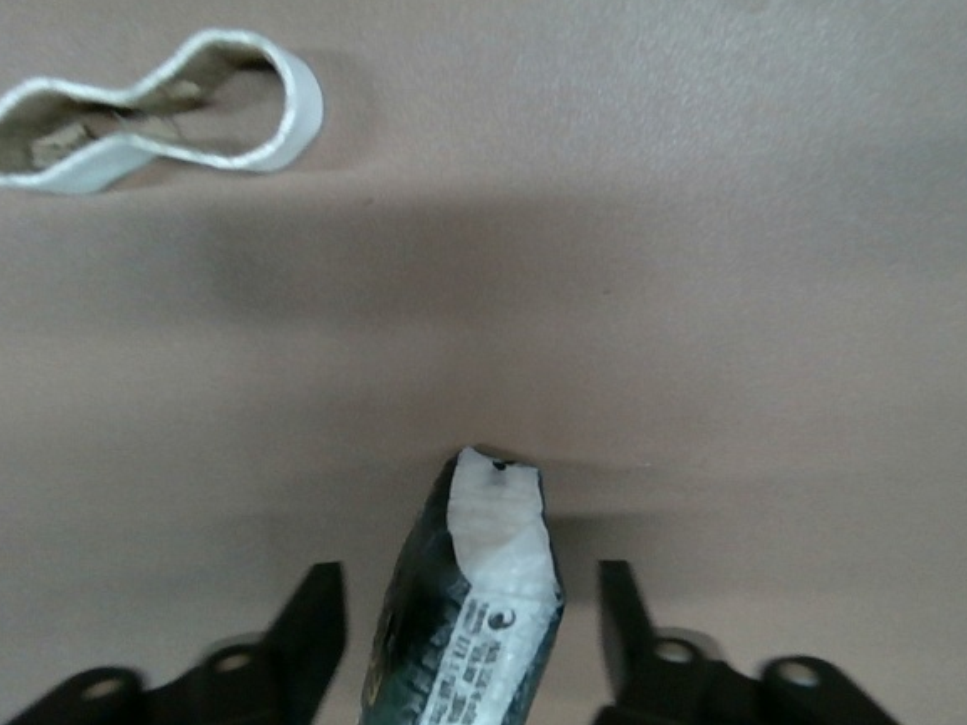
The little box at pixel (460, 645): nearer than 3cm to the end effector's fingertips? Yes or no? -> No.
